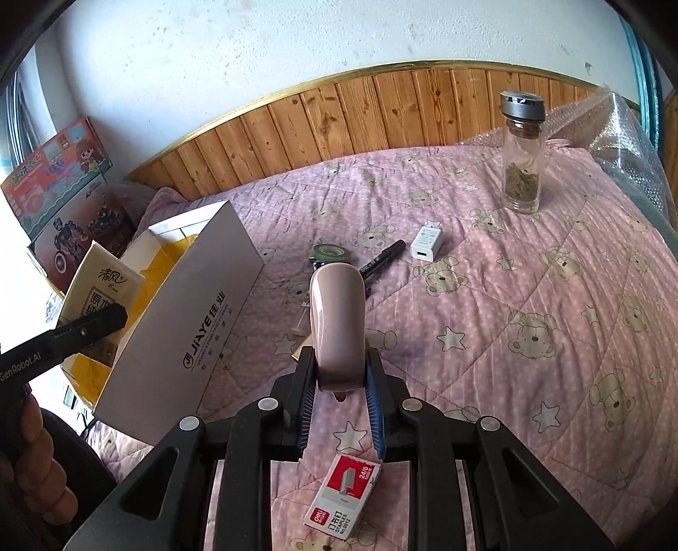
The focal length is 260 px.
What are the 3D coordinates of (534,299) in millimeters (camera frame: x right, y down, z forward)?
(212, 13, 224)

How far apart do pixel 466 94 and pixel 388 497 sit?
28.29 inches

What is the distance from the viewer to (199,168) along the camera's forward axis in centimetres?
69.1

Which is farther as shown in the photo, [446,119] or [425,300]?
[446,119]

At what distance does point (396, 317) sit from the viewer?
0.265m

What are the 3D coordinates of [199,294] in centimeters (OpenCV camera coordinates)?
(-15.5, 0.8, 26.2)

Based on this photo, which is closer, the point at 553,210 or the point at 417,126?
the point at 553,210

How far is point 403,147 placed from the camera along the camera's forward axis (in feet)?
1.879

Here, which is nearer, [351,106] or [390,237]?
[390,237]

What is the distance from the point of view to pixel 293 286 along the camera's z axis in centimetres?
34.0

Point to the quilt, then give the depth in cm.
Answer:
(530, 297), 22.8 cm

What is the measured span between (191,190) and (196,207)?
0.099 m

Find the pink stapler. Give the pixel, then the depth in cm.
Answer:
(337, 326), 10.8 cm

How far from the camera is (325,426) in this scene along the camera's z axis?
206mm

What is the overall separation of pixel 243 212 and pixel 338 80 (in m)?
0.390

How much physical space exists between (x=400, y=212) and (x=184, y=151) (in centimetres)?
71.4

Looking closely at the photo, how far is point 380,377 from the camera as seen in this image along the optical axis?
0.316ft

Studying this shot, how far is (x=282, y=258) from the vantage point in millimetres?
393

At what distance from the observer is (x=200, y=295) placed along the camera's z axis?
0.264 metres
